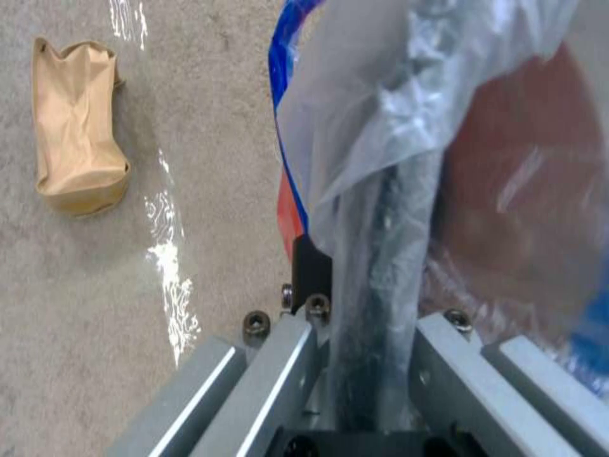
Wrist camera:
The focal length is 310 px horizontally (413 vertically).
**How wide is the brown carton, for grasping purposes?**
86 millimeters

